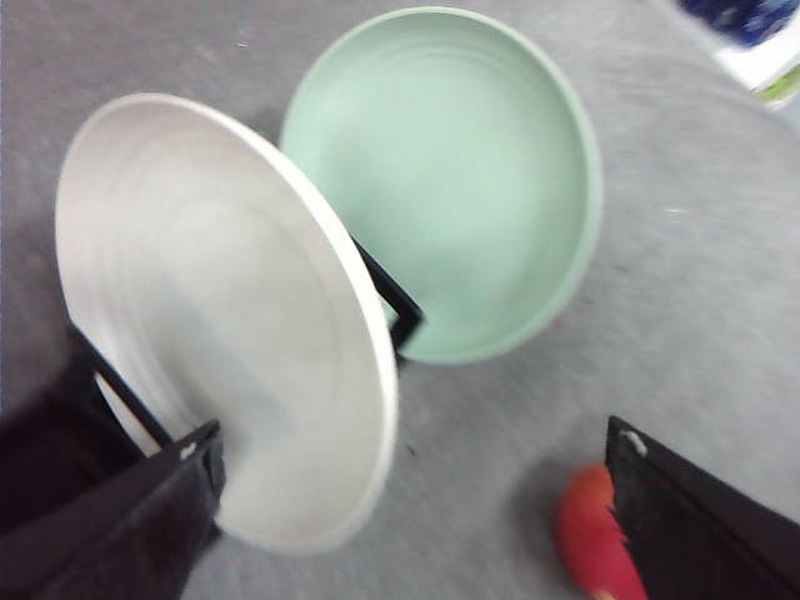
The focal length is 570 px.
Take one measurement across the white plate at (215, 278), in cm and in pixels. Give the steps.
Real size ≈ 20.1 cm
Edge pixels: (95, 114), (373, 503)
Size in pixels = √((373 − 95)² + (503 − 114)²) = 478 px
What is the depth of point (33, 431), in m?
0.299
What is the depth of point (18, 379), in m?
0.321
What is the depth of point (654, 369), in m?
0.453
